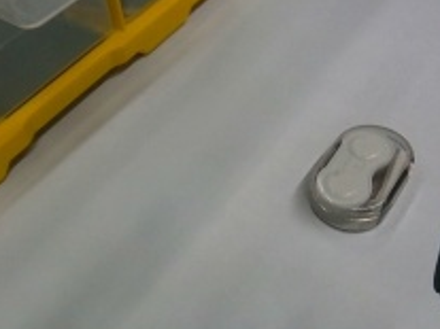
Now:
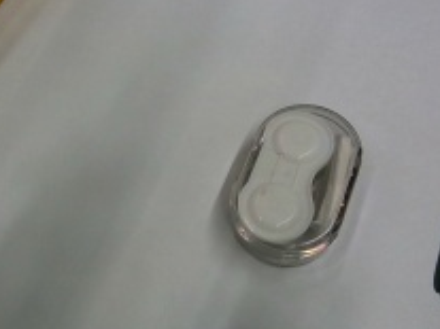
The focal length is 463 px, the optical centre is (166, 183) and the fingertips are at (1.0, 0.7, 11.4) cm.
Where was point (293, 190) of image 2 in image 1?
[359, 177]
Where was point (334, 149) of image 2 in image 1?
[393, 157]
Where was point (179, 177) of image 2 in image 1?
[275, 165]
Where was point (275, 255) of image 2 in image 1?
[339, 220]
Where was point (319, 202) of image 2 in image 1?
[377, 189]
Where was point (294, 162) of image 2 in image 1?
[361, 160]
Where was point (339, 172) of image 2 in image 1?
[394, 172]
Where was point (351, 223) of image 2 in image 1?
[400, 213]
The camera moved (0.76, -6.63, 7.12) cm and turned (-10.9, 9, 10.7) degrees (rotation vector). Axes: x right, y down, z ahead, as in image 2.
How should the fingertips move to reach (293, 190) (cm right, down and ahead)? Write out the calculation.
Match in image 1: (359, 177)
Lens distortion: small
With the camera's turn undone = (359, 177) rotated by (10.9, -9, -10.7) degrees = (270, 62)
Shift in y = 62 - 190 = -128 px
Pixels from centre = 62 - 183 = -121 px
Depth = (focal length × move down - pixels from centre × move ahead) / shift = (463 × (-6.63) - (-121) × 7.12) / (-128) = (-3069.69 - (-861.52)) / (-128) = -2208.17 / (-128) = 17.3 cm
Right of the camera = (x - centre x) × depth / focal length = (293 - 166) × 17.3 / 463 = 4.7 cm
Down from the camera = (y - centre y) × depth / focal length = (190 - 183) × 17.3 / 463 = 0.3 cm
Offset = (right, down, depth) - fingertips = (4.7, 0.3, 17.3) - (1.0, 0.7, 11.4) = (3.7, -0.4, 5.9) cm
Between the fingers? no
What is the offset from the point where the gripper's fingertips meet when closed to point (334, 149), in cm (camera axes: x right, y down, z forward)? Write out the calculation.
Match in image 1: (393, 157)
Lens distortion: small
With the camera's turn undone = (393, 157) rotated by (10.9, -9, -10.7) degrees = (299, 37)
Shift in y = 37 - 149 = -112 px
Pixels from centre = 37 - 183 = -146 px
Depth = (focal length × move down - pixels from centre × move ahead) / shift = (463 × (-6.63) - (-146) × 7.12) / (-112) = (-3069.69 - (-1039.52)) / (-112) = -2030.17 / (-112) = 18.1 cm
Right of the camera = (x - centre x) × depth / focal length = (334 - 166) × 18.1 / 463 = 6.6 cm
Down from the camera = (y - centre y) × depth / focal length = (149 - 183) × 18.1 / 463 = -1.3 cm
Offset = (right, down, depth) - fingertips = (6.6, -1.3, 18.1) - (1.0, 0.7, 11.4) = (5.6, -2.0, 6.7) cm
Between the fingers? no
